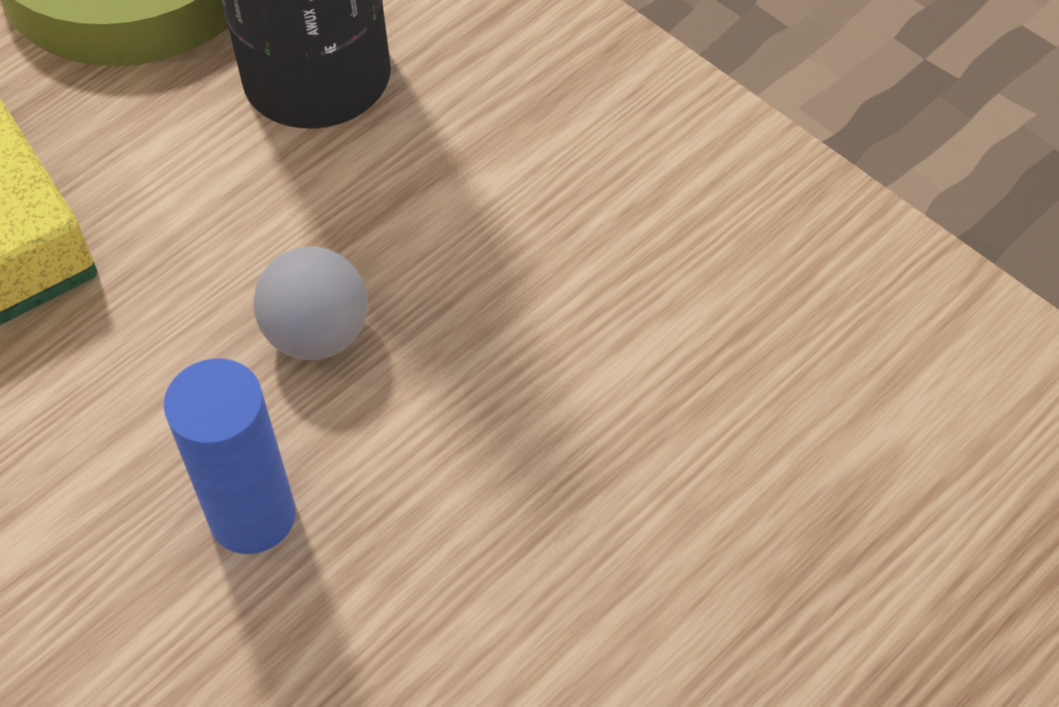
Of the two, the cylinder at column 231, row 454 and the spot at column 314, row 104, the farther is the spot at column 314, row 104.
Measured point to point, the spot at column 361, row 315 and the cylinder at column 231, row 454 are 9.6 centimeters apart.
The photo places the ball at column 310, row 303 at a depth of 56.9 centimeters.
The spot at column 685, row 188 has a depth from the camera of 63.9 centimeters.
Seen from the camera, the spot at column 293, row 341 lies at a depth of 57.5 centimeters.
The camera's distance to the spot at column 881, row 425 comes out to 58.1 centimeters.
